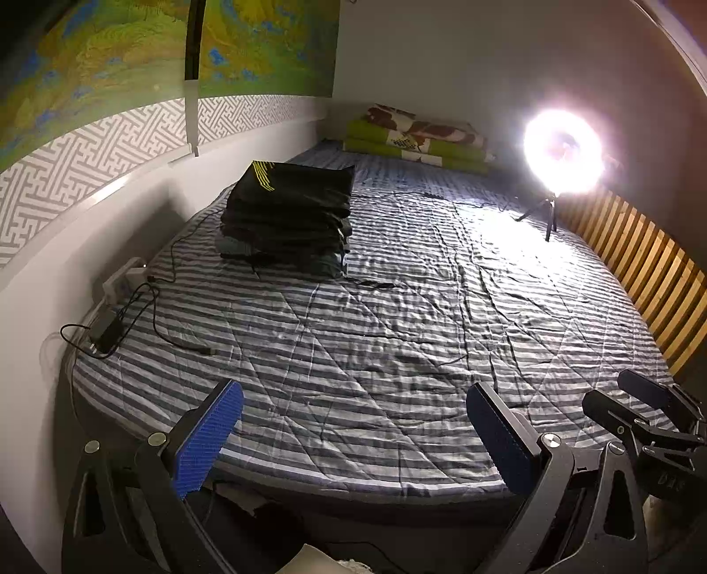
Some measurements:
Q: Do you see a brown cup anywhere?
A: no
Q: Can you tell how far the striped bed located at (376, 336) is from the camera (cm)?
A: 42.1 cm
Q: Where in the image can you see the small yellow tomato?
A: not in this picture
Q: What's the depth of the spot at (397, 170) in this frame (cm)?
A: 120.8 cm
Q: Find the depth of the spot at (161, 190). (in cm)
A: 52.2 cm
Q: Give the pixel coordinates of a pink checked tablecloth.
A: can't see any pink checked tablecloth
